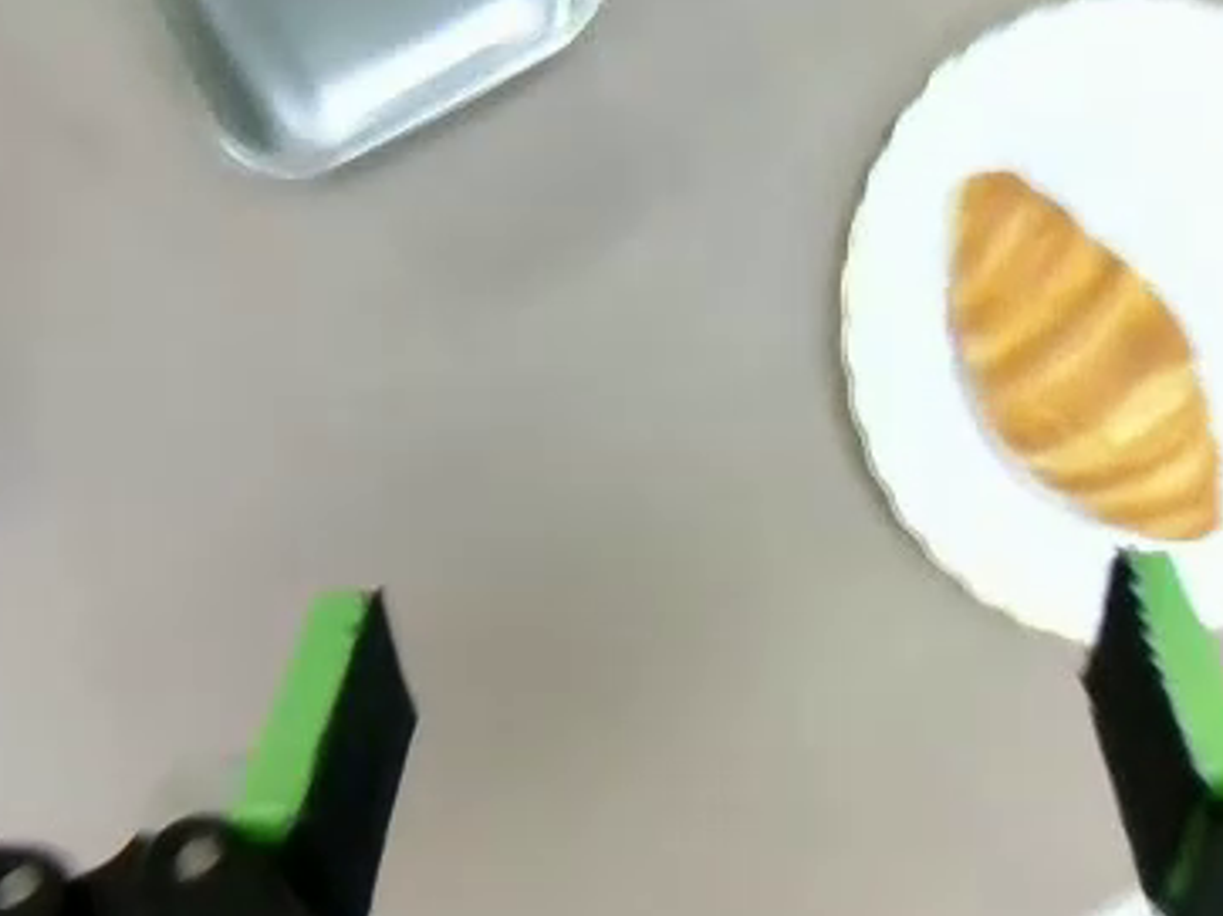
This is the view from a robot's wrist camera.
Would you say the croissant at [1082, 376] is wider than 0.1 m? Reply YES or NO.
NO
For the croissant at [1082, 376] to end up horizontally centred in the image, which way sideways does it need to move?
left
